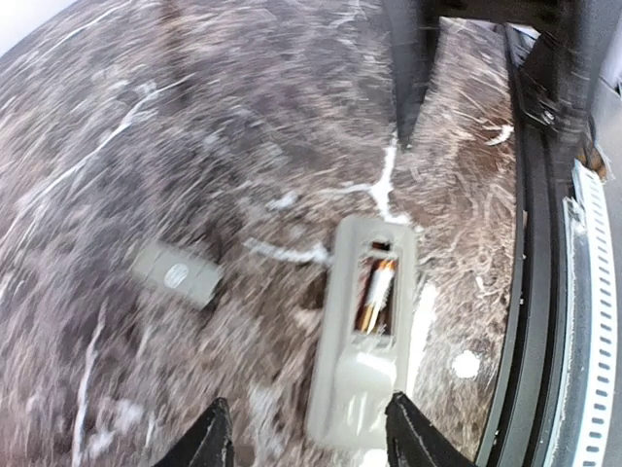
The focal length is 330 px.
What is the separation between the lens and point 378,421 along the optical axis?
0.459 ft

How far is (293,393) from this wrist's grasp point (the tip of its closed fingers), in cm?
7.8

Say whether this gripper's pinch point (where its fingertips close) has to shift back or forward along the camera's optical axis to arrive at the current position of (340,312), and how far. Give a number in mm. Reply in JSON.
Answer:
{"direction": "forward", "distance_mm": 75}

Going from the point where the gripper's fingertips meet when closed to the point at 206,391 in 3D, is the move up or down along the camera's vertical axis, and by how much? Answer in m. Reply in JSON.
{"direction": "down", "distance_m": 0.030}

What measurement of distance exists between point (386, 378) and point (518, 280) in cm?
13.1

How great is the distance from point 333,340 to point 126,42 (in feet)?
1.285

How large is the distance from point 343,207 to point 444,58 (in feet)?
0.853

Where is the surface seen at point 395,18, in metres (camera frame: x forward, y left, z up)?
(0.081, -0.027, 0.063)

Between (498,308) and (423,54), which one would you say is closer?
(423,54)

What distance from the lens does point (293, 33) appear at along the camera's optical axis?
0.328 metres

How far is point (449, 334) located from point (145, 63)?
0.365m

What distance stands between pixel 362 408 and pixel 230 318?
86mm

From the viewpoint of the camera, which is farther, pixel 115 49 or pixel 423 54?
pixel 115 49

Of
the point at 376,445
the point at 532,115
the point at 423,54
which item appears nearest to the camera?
the point at 423,54

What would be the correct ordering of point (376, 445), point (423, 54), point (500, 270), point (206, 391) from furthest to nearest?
point (500, 270), point (206, 391), point (376, 445), point (423, 54)

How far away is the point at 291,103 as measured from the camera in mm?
267

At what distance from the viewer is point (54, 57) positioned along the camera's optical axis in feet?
0.997

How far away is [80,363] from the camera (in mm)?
158

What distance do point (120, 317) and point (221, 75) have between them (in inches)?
8.98

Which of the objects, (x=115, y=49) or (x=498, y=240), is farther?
(x=115, y=49)

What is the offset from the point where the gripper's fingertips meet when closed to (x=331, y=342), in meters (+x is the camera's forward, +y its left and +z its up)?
(0.068, -0.012, 0.000)

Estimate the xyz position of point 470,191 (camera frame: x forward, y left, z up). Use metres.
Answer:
(0.237, -0.131, 0.034)

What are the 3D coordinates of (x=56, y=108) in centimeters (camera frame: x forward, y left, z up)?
(25.7, 24.8, 12.7)

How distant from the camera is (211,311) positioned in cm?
18.1

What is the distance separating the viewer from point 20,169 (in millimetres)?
220

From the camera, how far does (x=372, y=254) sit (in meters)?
0.184

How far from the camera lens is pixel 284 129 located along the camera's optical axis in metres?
0.251
